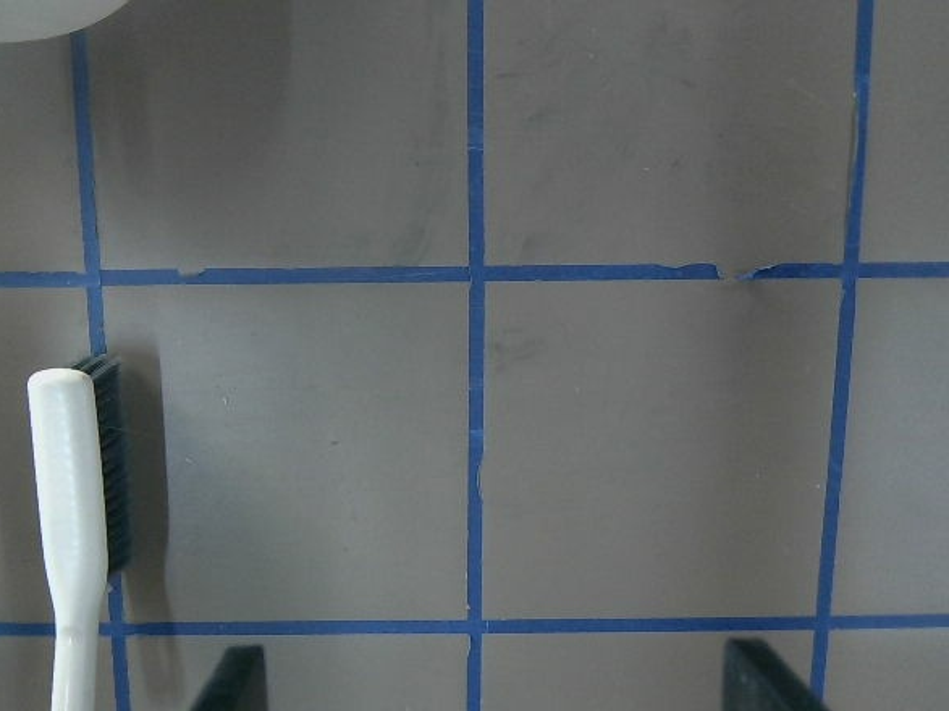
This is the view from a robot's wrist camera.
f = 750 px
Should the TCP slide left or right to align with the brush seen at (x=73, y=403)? left
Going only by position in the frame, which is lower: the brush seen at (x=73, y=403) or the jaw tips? the jaw tips
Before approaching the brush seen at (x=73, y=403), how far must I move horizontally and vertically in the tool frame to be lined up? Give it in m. left: 0.221 m and up: 0.024 m
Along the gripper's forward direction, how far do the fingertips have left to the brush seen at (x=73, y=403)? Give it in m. 0.275 m
